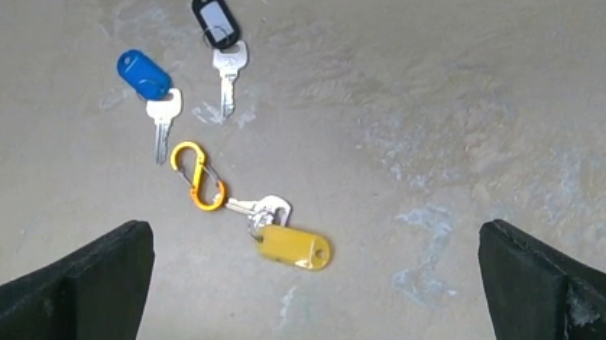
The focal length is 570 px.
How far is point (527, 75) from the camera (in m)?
0.332
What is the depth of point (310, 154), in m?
0.359
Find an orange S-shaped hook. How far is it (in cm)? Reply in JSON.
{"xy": [195, 180], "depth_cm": 37.0}
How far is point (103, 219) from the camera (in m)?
0.390
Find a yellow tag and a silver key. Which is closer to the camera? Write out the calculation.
Yellow tag: at (307, 251), depth ≈ 34.6 cm
Silver key: at (162, 110), depth ≈ 38.9 cm
Comparison: 34.6 < 38.9
Answer: yellow tag
